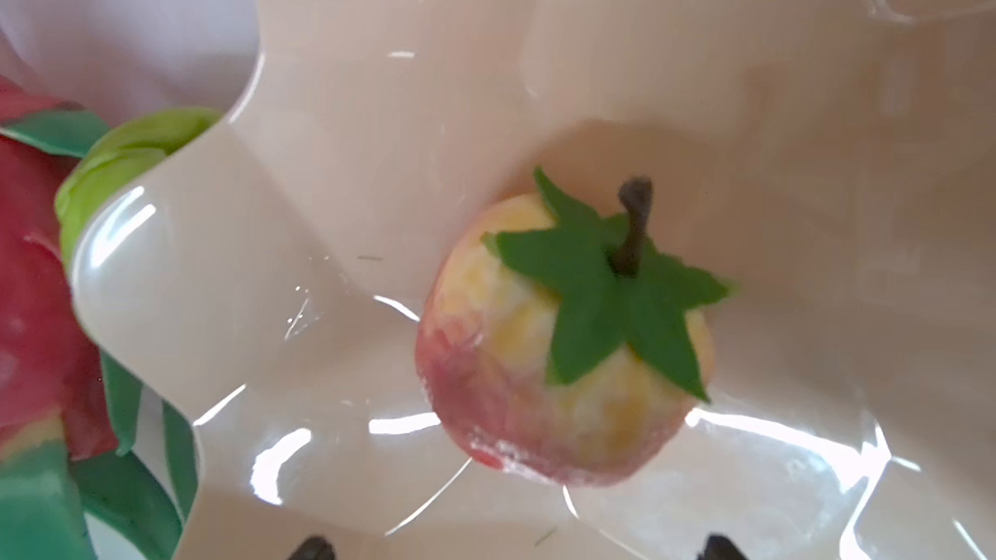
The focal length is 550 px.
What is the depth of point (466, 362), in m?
0.103
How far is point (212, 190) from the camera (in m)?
0.121
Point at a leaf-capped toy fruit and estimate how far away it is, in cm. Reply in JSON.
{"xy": [560, 341], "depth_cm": 9.3}
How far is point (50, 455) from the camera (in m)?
0.163
